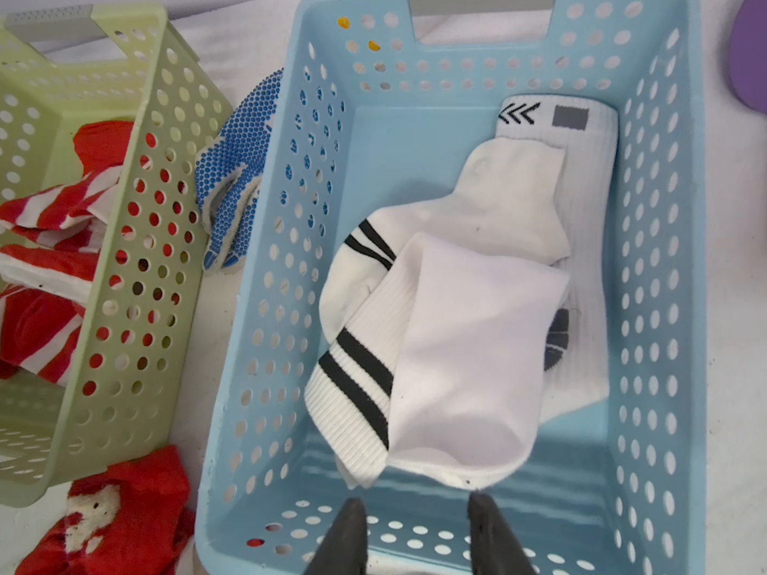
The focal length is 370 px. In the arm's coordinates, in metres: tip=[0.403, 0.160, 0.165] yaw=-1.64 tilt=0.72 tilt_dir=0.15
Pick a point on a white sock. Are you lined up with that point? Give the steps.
White sock: pixel (574, 124)
Spot straight below the gripper: (444, 473)
Gap right in the image ≈ 0.081 m
Gap up in the image ≈ 0.195 m
Image right, in the arm's axes = (cos(yaw), sin(yaw)) = (cos(-1.64), sin(-1.64)) = (-0.069, -0.998)
Image up, in the arm's axes = (-sin(yaw), cos(yaw)) = (0.998, -0.069)
Move = gap right · image right + gap up · image up = 0.081 · (-0.069, -0.998) + 0.195 · (0.998, -0.069) = (0.189, -0.094) m
Target = tip + move = (0.403, 0.160) + (0.189, -0.094) = (0.592, 0.066) m
Length of the move = √(0.189² + (-0.094)²) = 0.211 m
Lined up (within 0.02 m)? 0.211 ≥ 0.02, so no
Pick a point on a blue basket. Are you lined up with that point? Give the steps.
Blue basket: pixel (386, 115)
Spot straight below the gripper: (444, 473)
Gap right in the image ≈ -0.051 m
Gap up in the image ≈ 0.228 m
Image right, in the arm's axes = (cos(yaw), sin(yaw)) = (cos(-1.64), sin(-1.64)) = (-0.069, -0.998)
Image up, in the arm's axes = (-sin(yaw), cos(yaw)) = (0.998, -0.069)
Move = gap right · image right + gap up · image up = -0.051 · (-0.069, -0.998) + 0.228 · (0.998, -0.069) = (0.231, 0.035) m
Target = tip + move = (0.403, 0.160) + (0.231, 0.035) = (0.634, 0.195) m
Length of the move = √(0.231² + 0.035²) = 0.234 m
Lined up (within 0.02 m)? 0.234 ≥ 0.02, so no
